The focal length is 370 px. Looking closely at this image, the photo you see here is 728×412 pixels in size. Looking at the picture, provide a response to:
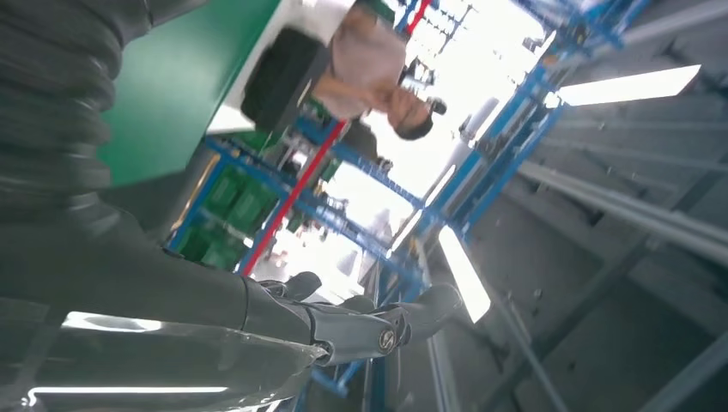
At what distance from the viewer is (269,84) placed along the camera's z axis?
903mm

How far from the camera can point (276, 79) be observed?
0.898 metres

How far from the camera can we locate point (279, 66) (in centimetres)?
89.0

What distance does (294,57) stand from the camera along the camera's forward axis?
89.1 centimetres

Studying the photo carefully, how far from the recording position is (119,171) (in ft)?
2.033

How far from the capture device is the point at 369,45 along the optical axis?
5.110ft
